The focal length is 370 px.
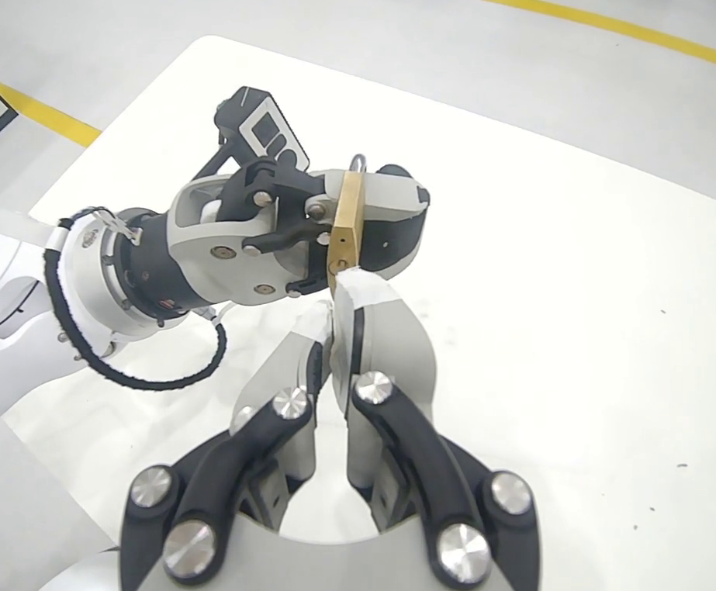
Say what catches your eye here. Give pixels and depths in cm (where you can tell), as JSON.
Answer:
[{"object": "table", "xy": [589, 257], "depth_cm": 37.9}, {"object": "brass lock", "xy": [346, 220]}]

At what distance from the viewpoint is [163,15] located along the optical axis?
6.504 ft

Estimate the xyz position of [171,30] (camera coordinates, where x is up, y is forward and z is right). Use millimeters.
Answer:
(1487, 1910, -1023)

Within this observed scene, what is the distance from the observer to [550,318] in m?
0.358

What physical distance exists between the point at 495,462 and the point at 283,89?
51.7 centimetres

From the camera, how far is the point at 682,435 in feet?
1.032

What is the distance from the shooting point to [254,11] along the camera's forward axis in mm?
1886

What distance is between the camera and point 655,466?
0.307 m

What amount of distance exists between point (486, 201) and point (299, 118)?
262 mm

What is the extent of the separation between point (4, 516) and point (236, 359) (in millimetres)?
1314

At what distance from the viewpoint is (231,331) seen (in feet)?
1.227

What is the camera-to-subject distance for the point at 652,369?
336mm

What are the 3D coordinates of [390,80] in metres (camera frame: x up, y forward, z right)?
(0.904, 1.563, 0.149)

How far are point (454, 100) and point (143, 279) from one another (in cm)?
157.9

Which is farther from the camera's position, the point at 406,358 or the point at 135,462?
the point at 135,462

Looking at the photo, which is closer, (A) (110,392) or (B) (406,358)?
(B) (406,358)

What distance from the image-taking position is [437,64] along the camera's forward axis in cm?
157.3

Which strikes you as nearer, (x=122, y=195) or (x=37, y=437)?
(x=37, y=437)
